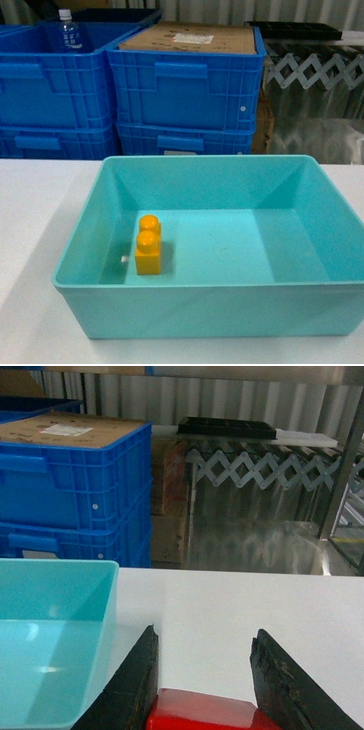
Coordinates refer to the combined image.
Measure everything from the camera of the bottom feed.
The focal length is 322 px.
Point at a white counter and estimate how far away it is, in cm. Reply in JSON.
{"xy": [298, 615], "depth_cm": 52.1}
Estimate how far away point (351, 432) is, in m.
1.126
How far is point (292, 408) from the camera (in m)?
1.827
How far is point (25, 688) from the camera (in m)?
0.374
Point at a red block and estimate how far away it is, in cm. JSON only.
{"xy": [214, 727], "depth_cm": 6.9}
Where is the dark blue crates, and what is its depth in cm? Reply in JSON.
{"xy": [51, 486], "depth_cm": 59.2}
